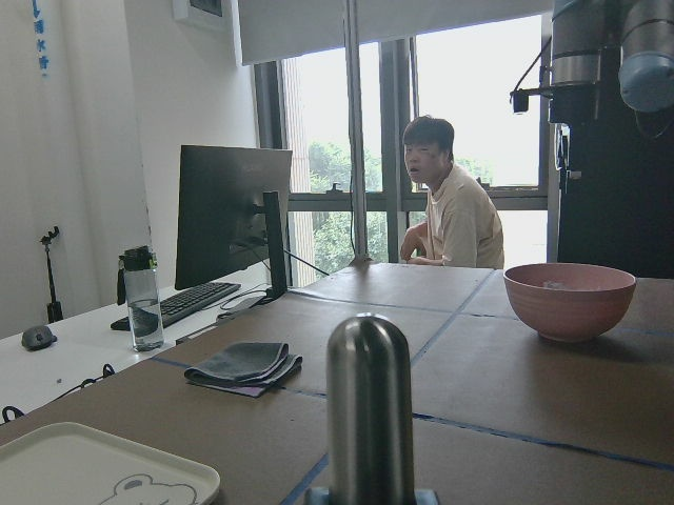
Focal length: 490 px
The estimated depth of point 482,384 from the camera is 64.2 cm.
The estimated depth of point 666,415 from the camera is 54.2 cm.
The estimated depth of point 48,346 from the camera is 117.3 cm.
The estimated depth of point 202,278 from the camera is 114.1 cm.
